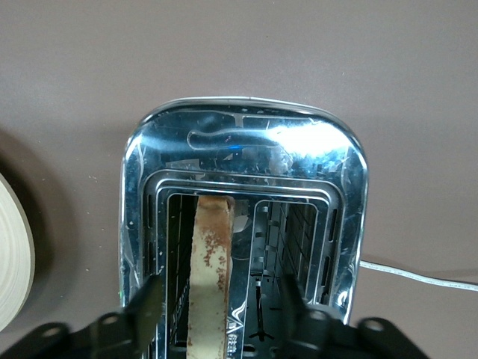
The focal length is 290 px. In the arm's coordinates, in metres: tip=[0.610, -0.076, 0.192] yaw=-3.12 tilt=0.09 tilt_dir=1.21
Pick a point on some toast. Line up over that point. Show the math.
Toast: at (209, 262)
Spot straight below the gripper: (221, 286)
Offset right in the picture: about -0.002 m
Offset up in the picture: about 0.025 m
Picture right, in the arm's axes = (cos(yaw), sin(yaw)) = (cos(-3.12), sin(-3.12)) = (-1.000, -0.022)
Picture up, in the arm's axes = (-sin(yaw), cos(yaw)) = (0.022, -1.000)
Move = offset right * picture right + offset up * picture up = -0.002 * (-1.000, -0.022) + 0.025 * (0.022, -1.000) = (0.003, -0.025) m
Target = tip + move = (0.610, -0.076) + (0.003, -0.025) = (0.613, -0.101) m
Length of the move = sqrt(0.003^2 + (-0.025)^2) = 0.025 m
Lined up already (within 0.02 m)? 0.025 >= 0.02, so no
